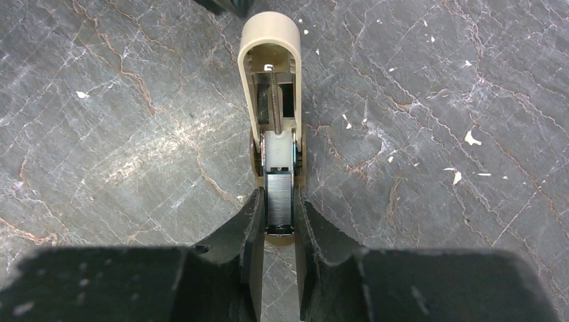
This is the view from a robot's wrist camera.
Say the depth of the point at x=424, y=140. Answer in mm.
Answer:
Approximately 171 mm.
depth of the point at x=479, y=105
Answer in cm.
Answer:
Approximately 17.5 cm.
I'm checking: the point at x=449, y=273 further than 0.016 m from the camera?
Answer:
Yes.
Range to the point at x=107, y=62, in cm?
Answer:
Approximately 16.2 cm.
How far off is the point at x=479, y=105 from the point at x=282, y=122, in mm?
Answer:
Approximately 126 mm.
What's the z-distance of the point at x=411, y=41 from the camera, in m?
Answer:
Approximately 0.174 m.
